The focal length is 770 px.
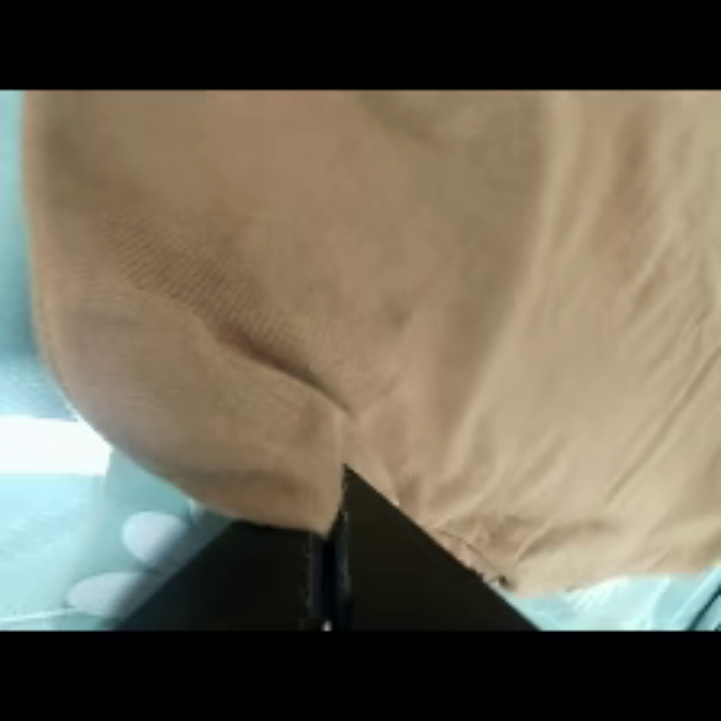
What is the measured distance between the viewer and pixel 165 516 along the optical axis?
183mm

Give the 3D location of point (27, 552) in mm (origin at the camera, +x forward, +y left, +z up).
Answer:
(164, 66, -38)

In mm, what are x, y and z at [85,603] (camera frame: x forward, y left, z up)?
(183, 59, -55)

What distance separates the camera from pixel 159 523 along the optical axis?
7.19 inches

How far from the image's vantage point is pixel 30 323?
0.443ft

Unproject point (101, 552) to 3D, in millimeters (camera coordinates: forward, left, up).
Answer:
(177, 54, -41)

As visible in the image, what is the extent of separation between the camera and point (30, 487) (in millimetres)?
156

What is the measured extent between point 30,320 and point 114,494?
0.050 meters

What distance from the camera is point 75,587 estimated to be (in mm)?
178

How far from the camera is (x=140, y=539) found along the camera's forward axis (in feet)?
0.597

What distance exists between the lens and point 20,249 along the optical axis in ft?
0.419

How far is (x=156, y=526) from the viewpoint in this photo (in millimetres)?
183

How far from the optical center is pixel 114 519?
174mm
